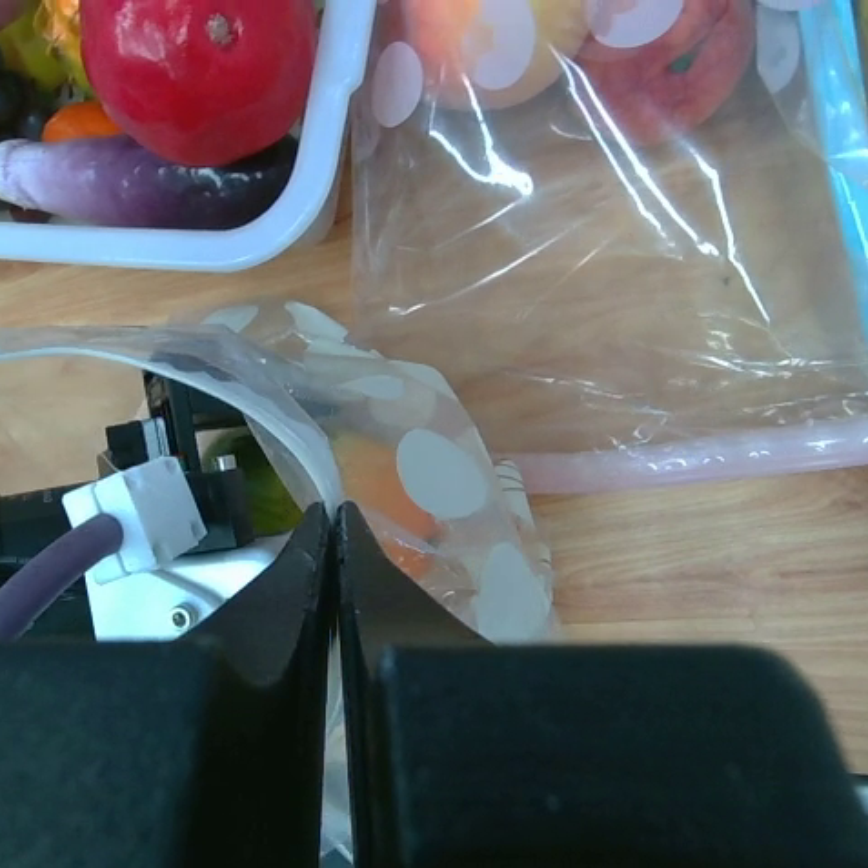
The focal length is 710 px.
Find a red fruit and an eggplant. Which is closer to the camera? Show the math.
Red fruit: at (204, 80), depth ≈ 20.4 cm
Eggplant: at (102, 181), depth ≈ 28.9 cm
Compare the depths: 20.4 < 28.9
Closer to the camera: red fruit
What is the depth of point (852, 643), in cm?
25.7
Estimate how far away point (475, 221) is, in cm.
30.8
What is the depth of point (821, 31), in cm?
20.8
